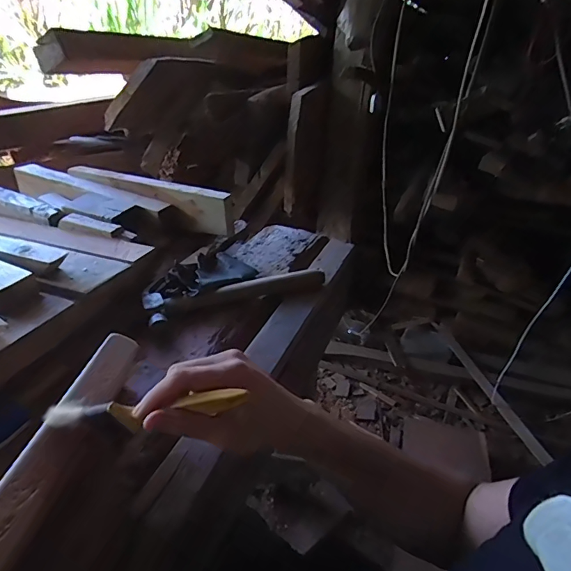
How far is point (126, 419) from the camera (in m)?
0.343
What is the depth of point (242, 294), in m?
0.654
